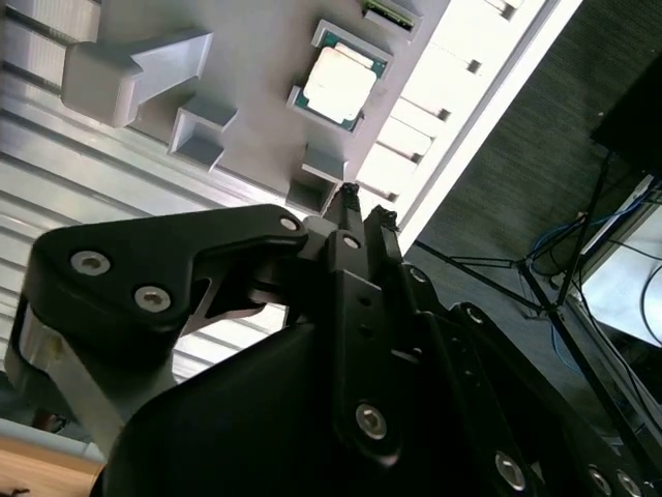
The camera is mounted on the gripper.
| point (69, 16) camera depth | 294 mm |
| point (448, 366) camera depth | 83 mm |
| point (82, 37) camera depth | 301 mm |
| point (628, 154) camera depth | 1045 mm |
